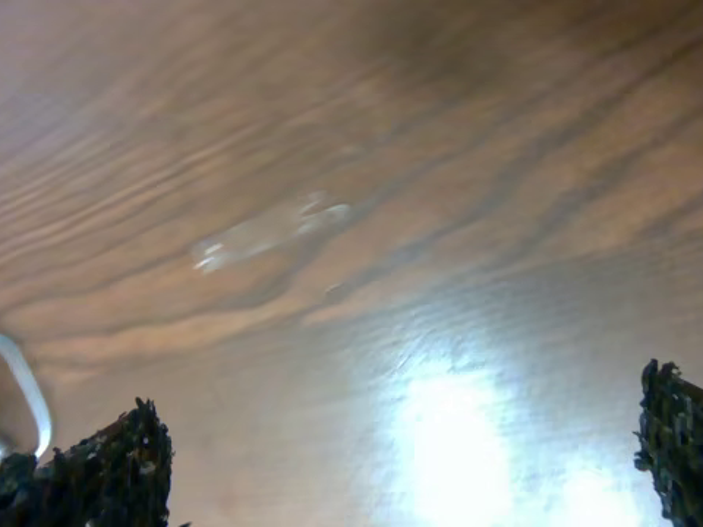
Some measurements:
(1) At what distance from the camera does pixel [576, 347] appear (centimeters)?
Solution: 17.6 centimeters
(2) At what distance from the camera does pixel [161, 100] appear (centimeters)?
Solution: 22.6 centimeters
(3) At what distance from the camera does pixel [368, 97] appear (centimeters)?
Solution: 18.7 centimeters
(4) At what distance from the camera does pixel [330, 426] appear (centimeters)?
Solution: 23.1 centimeters
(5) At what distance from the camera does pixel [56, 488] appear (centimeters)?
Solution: 7.2 centimeters
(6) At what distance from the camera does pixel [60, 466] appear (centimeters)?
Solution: 7.4 centimeters
